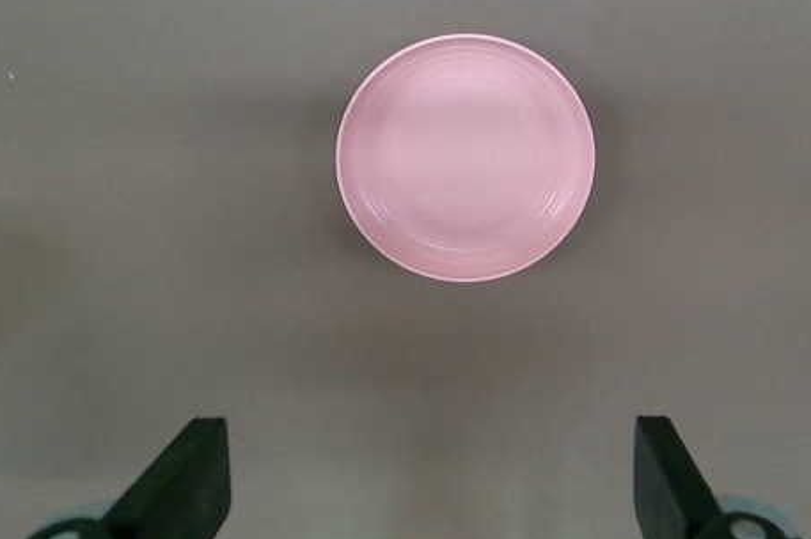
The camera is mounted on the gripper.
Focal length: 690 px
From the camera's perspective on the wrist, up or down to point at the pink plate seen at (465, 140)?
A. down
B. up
B
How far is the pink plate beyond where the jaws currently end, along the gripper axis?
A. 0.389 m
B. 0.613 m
A
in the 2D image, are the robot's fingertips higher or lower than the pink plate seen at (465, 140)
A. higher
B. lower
B
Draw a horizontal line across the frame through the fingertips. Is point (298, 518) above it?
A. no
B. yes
A
